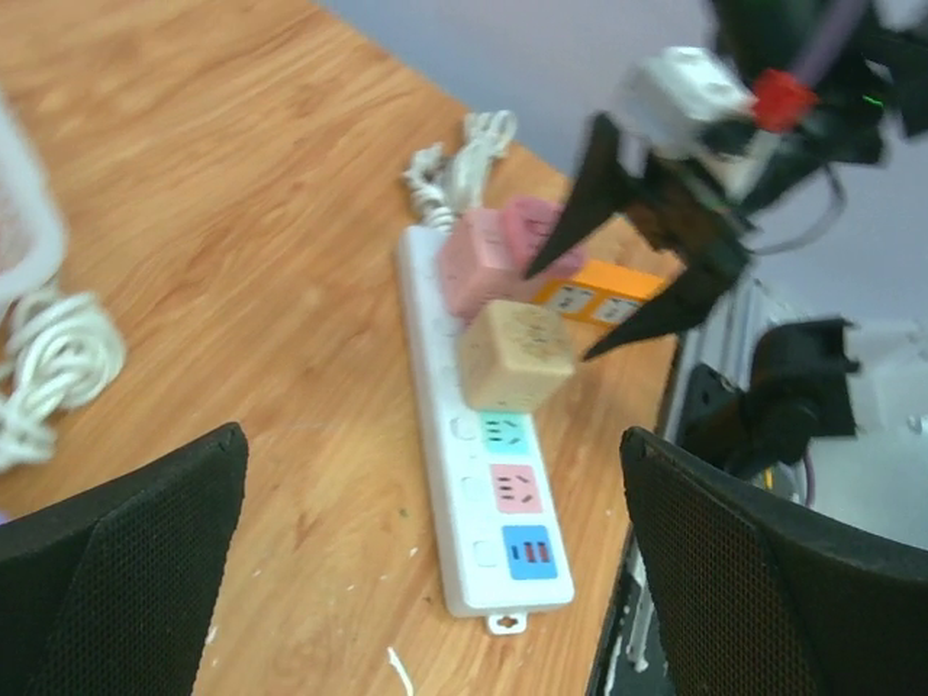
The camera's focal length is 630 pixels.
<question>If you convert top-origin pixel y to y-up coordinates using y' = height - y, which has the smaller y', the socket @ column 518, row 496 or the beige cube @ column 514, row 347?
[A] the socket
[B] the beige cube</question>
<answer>A</answer>
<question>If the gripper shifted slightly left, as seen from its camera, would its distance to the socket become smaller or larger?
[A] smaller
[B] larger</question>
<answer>B</answer>
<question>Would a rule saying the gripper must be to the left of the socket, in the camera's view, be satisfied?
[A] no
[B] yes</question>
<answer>B</answer>
